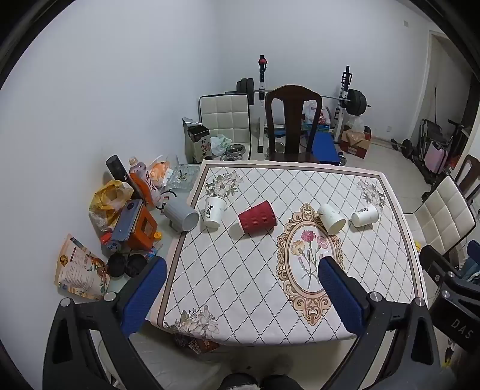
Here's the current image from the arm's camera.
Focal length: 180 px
[request] If a hand at the photo's centre retreats from the yellow bag at (109, 197), does it go right or left?
[reply] right
[request] In the horizontal range covered by the grey ribbed cup at (182, 215) and the red ribbed cup at (257, 220), is the grey ribbed cup at (182, 215) at the left or right end?
[reply] left
